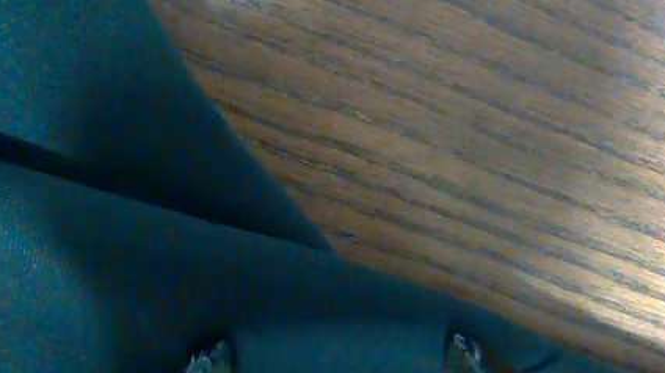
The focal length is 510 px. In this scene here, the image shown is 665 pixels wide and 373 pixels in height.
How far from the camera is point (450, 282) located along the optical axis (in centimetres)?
10.4

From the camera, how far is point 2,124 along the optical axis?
3.40 inches

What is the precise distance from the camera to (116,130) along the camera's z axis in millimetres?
89

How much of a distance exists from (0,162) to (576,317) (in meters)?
0.116

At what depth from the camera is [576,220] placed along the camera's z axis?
0.341 feet

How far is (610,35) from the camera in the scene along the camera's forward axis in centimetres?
9.6

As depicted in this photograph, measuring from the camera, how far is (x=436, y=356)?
105 mm

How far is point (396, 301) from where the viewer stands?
0.101m

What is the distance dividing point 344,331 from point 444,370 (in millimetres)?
24

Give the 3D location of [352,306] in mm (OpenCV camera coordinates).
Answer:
(4, 23, 100)

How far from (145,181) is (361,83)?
0.140 feet

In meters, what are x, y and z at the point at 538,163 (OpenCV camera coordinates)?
(0.041, -0.005, 0.100)

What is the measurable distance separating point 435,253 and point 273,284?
0.033 m

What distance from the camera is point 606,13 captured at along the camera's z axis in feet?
0.312

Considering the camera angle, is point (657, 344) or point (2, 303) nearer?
point (2, 303)

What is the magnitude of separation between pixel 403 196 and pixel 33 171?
6.6cm

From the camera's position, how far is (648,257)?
0.354 feet

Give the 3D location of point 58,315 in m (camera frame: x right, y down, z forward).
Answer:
(-0.050, 0.024, 0.095)

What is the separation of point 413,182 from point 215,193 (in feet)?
0.122
